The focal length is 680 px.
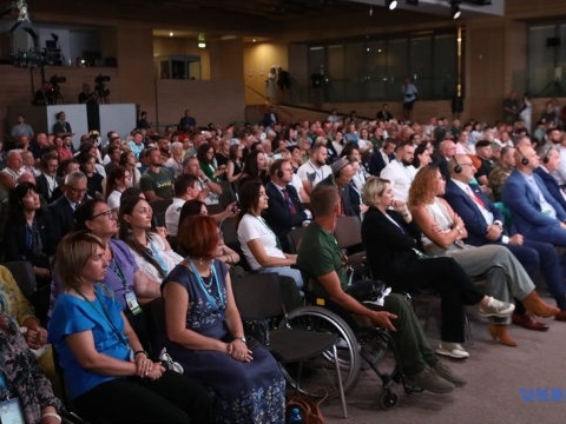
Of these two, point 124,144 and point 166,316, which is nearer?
point 166,316

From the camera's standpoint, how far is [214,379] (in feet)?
9.46

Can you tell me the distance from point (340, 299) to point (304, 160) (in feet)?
19.0

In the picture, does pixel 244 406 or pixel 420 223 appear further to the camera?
pixel 420 223

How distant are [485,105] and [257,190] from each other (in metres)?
15.5

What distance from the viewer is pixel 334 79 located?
2233cm

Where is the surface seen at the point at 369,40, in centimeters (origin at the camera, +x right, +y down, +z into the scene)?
(272, -539, 2144)

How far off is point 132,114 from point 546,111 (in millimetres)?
9814

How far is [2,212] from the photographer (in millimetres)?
5099

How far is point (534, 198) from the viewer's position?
5.60m

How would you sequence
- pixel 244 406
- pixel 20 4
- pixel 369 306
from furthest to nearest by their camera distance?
pixel 20 4
pixel 369 306
pixel 244 406

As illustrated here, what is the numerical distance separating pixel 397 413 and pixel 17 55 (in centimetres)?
849

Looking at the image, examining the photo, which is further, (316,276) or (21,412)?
(316,276)

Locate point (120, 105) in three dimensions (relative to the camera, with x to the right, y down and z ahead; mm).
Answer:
(-3539, -2330, 14985)

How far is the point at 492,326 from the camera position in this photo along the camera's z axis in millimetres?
4473

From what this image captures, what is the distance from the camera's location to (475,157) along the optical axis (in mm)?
8188

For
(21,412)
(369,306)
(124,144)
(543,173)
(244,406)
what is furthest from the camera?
(124,144)

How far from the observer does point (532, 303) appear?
15.0 ft

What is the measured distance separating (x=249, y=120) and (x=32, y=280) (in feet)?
59.2

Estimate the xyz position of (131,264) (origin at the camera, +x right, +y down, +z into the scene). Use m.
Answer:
(-0.79, 0.27, 3.58)

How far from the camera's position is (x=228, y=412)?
111 inches

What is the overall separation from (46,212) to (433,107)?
52.7 feet

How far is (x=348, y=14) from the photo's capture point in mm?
21093
